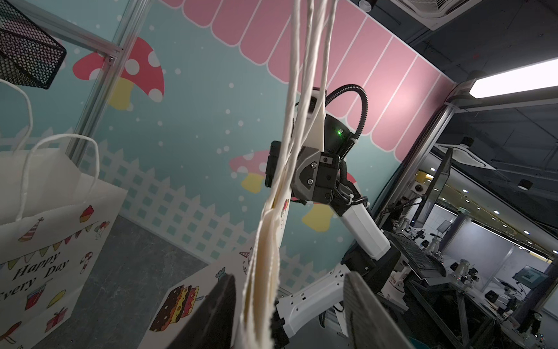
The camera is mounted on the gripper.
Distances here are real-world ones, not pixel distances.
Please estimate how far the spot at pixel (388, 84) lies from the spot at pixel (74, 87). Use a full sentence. Between the spot at pixel (388, 84) and the spot at pixel (74, 87), the distance is 970 mm.
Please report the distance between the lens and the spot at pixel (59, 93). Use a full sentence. Measured from the camera, the spot at pixel (59, 93) is 616 mm away.
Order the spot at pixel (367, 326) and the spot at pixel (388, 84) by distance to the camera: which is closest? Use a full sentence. Of the two, the spot at pixel (367, 326) and the spot at pixel (388, 84), the one nearest the camera is the spot at pixel (367, 326).
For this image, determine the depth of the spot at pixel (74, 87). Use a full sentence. The distance from the camera to the spot at pixel (74, 87) is 643 mm.
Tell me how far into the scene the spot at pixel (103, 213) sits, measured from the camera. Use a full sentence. The spot at pixel (103, 213) has a depth from the camera of 364 mm.
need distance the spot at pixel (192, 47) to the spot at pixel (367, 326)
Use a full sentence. The spot at pixel (192, 47) and the spot at pixel (367, 326) sit about 821 mm from each other.
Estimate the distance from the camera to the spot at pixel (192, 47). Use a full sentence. The spot at pixel (192, 47) appears at a camera distance of 696 mm.
